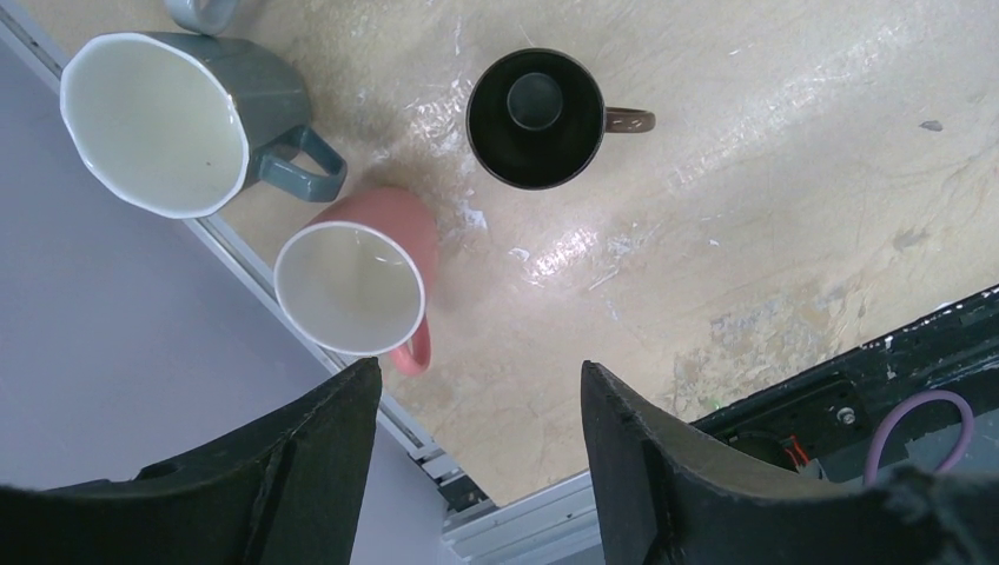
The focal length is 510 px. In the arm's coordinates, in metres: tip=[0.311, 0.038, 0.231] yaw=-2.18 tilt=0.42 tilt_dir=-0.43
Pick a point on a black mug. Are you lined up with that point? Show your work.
Black mug: at (542, 118)
Where the gripper would land: (518, 189)
Error right in the image ≈ 0.014 m
Error up in the image ≈ 0.049 m
Image right, in the arm's axes = (cos(yaw), sin(yaw)) = (cos(-2.18), sin(-2.18)) = (-0.572, -0.820)
Image up, in the arm's axes = (-sin(yaw), cos(yaw)) = (0.820, -0.572)
Move = error right × image right + error up × image up = 0.014 × (-0.572, -0.820) + 0.049 × (0.820, -0.572) = (0.032, -0.040) m
Target = tip + move = (0.311, 0.038) + (0.032, -0.040) = (0.343, -0.002) m
Length of the move = √(0.032² + (-0.040)²) = 0.051 m
Lined up (within 0.02 m)? 0.051 ≥ 0.02, so no
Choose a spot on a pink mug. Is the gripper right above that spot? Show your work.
Pink mug: at (355, 270)
Where the gripper would land: (518, 189)
Error right in the image ≈ -0.109 m
Error up in the image ≈ -0.050 m
Image right, in the arm's axes = (cos(yaw), sin(yaw)) = (cos(-2.18), sin(-2.18)) = (-0.572, -0.820)
Image up, in the arm's axes = (-sin(yaw), cos(yaw)) = (0.820, -0.572)
Move = error right × image right + error up × image up = -0.109 × (-0.572, -0.820) + (-0.050) × (0.820, -0.572) = (0.021, 0.118) m
Target = tip + move = (0.311, 0.038) + (0.021, 0.118) = (0.332, 0.156) m
Length of the move = √(0.021² + 0.118²) = 0.120 m
Lined up (within 0.02 m)? 0.120 ≥ 0.02, so no
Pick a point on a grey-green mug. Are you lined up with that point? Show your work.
Grey-green mug: at (185, 106)
Where the gripper would land: (518, 189)
Error right in the image ≈ -0.173 m
Error up in the image ≈ 0.059 m
Image right, in the arm's axes = (cos(yaw), sin(yaw)) = (cos(-2.18), sin(-2.18)) = (-0.572, -0.820)
Image up, in the arm's axes = (-sin(yaw), cos(yaw)) = (0.820, -0.572)
Move = error right × image right + error up × image up = -0.173 × (-0.572, -0.820) + 0.059 × (0.820, -0.572) = (0.147, 0.108) m
Target = tip + move = (0.311, 0.038) + (0.147, 0.108) = (0.458, 0.146) m
Length of the move = √(0.147² + 0.108²) = 0.182 m
Lined up (within 0.02 m)? 0.182 ≥ 0.02, so no
